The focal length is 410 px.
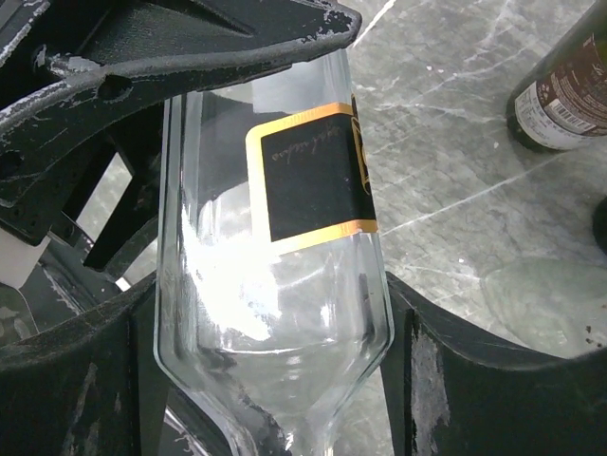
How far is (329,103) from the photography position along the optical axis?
12.6 centimetres

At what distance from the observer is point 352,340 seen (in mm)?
106

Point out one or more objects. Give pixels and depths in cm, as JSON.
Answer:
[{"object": "wine bottle", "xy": [277, 238], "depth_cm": 11.4}]

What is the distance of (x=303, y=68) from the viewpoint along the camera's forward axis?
0.13 metres

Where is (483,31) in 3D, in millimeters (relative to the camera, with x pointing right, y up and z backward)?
(164, 179, -374)

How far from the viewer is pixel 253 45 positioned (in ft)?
0.40

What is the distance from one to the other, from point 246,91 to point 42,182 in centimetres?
7.3

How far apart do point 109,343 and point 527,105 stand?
0.33 meters

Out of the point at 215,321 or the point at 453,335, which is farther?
the point at 215,321

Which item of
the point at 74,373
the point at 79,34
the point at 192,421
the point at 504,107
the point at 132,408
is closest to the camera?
the point at 74,373

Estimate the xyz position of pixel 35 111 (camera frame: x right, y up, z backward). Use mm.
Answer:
(-64, 28, -96)

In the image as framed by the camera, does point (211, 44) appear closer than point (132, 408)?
No

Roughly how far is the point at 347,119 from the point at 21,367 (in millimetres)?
100

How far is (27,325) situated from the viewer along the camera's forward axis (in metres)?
0.15

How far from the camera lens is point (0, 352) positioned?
0.07m

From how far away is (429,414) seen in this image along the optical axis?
81 mm

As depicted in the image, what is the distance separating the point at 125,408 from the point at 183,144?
7.7cm

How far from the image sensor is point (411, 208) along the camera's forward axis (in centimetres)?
38.5
